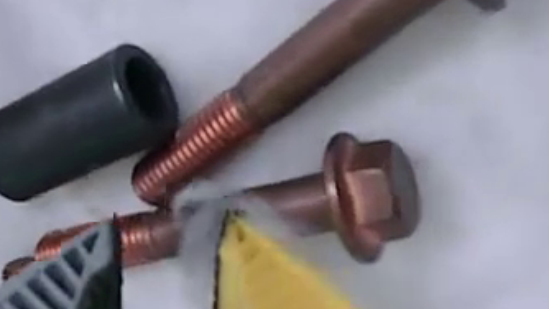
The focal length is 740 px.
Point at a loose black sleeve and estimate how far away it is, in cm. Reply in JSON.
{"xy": [74, 124], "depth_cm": 13.2}
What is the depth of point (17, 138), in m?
0.139
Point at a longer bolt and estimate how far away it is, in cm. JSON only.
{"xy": [350, 30], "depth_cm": 11.2}
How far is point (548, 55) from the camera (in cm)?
11.2
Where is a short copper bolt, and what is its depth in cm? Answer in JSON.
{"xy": [350, 196], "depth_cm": 11.8}
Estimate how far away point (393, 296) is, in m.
0.133
